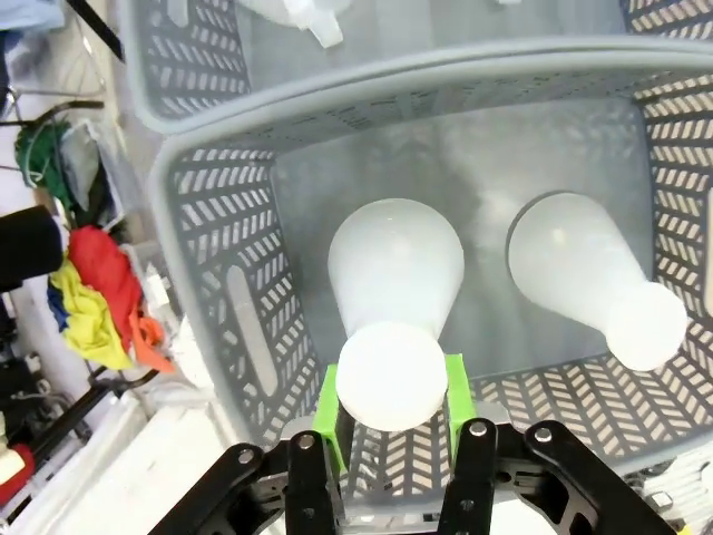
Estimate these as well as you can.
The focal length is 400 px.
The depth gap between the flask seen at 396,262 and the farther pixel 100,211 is 967 mm.
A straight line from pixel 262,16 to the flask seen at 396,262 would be 208 mm long.
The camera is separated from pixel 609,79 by 156 mm.
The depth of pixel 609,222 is 223 mm.
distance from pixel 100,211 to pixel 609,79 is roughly 1402 mm
